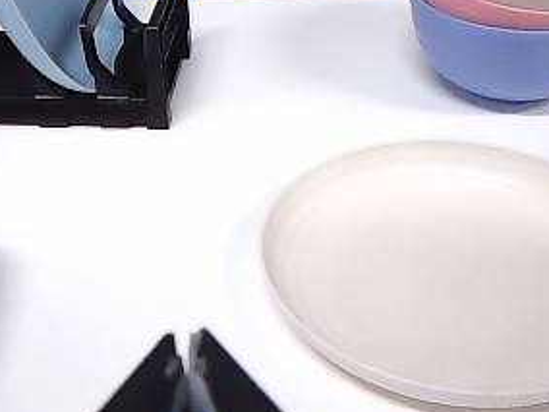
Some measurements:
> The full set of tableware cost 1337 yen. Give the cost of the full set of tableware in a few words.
1337 yen
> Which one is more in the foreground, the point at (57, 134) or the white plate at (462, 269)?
white plate at (462, 269)
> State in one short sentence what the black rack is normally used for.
It is normally used to hold plates upright for drying or storage.
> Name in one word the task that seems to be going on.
Tidying
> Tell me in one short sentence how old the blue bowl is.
I can't tell the bowl's age from a photo.
